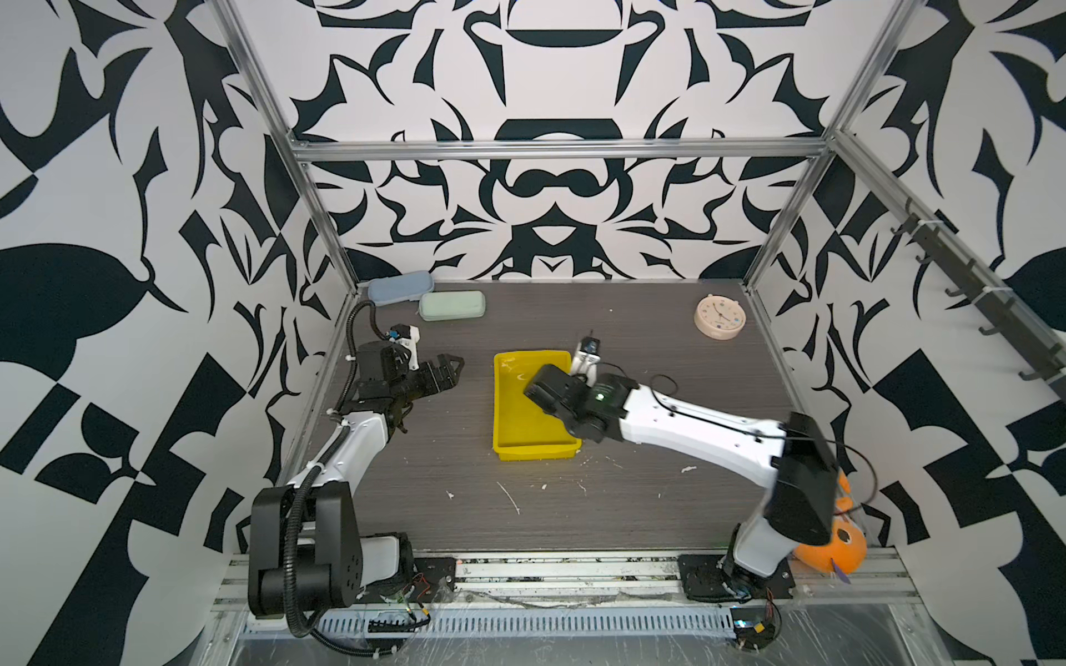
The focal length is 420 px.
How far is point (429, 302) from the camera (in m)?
1.15
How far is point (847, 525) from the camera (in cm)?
74.1
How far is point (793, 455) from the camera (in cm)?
51.6
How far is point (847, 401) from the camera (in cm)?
90.3
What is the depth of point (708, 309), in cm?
113.9
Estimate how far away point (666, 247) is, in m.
1.20
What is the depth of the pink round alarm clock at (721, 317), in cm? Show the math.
Physical span: about 14.0 cm
Edges: (695, 317), (747, 317)
Apparent span = 747 - 695 = 52 px
Depth = focal length * physical span / apparent span = 420 * 14.0 / 52 = 113.1 cm
